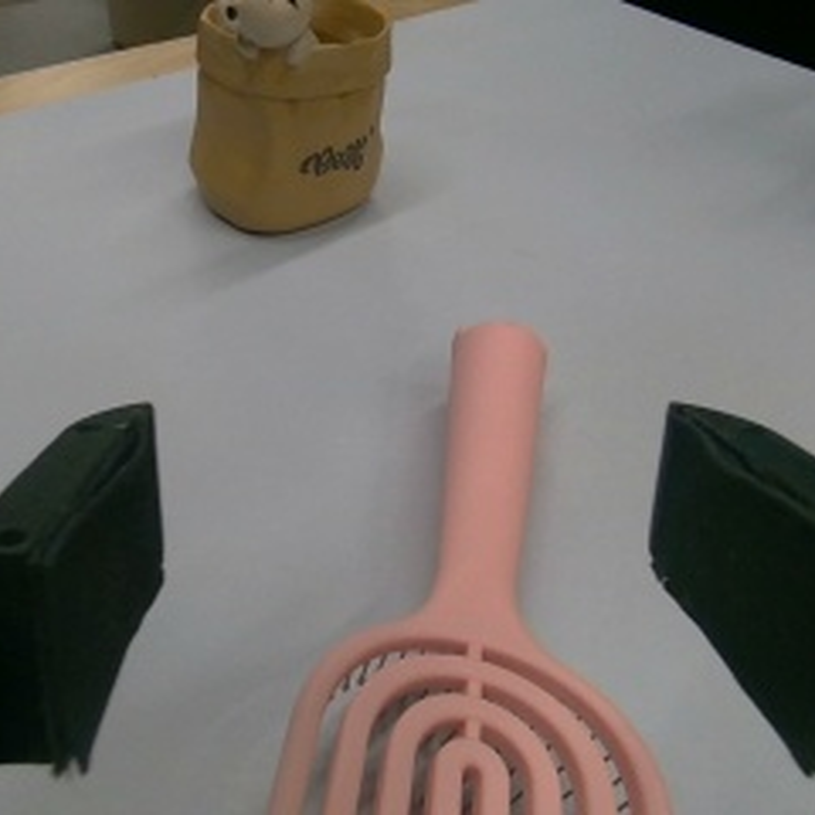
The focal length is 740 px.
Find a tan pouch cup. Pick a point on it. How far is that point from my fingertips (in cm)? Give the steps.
Where the fingertips would meet: at (392, 456), depth ~ 11.4 cm
Tan pouch cup: at (286, 151), depth ~ 29.2 cm
Forward = object depth - fingertip depth = 29.2 - 11.4 = 17.8 cm
Right of the fingertips ~ -2.7 cm
Down from the fingertips ~ -10.9 cm
Straight-line distance = sqrt(forward**2 + right**2 + down**2) = sqrt(17.8**2 + (-2.7)**2 + (-10.9)**2) = 21.0 cm
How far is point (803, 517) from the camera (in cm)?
7.2
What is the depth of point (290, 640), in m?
0.19
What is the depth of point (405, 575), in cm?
20.7
